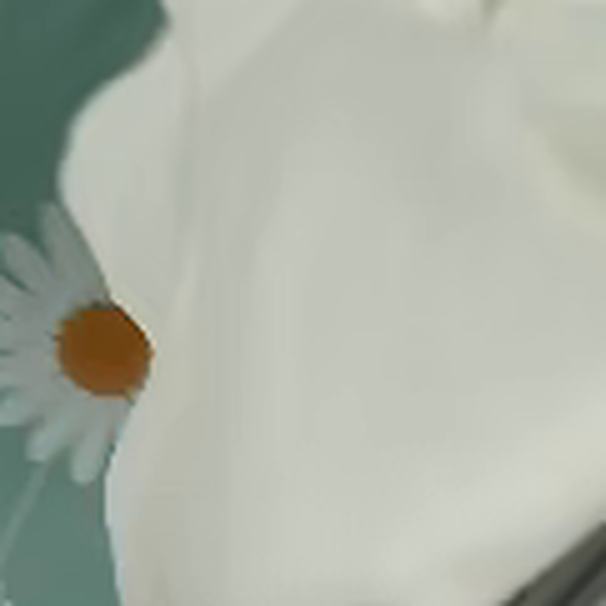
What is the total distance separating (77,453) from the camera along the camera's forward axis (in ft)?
1.602

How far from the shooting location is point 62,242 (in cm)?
46.7

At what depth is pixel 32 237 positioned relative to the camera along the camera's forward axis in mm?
470

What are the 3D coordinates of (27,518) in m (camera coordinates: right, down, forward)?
(-0.124, 0.096, 0.502)

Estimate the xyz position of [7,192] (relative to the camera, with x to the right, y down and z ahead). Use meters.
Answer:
(-0.121, -0.045, 0.468)

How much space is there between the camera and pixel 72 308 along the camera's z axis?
0.472 meters

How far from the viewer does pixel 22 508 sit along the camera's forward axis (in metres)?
0.502

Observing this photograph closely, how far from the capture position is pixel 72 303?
0.471 metres

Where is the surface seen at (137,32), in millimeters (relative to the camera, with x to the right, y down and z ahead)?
(-62, -101, 438)

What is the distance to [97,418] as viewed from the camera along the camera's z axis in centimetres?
48.2

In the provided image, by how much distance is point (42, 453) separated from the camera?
1.616 feet

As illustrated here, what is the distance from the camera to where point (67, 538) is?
50.0 centimetres
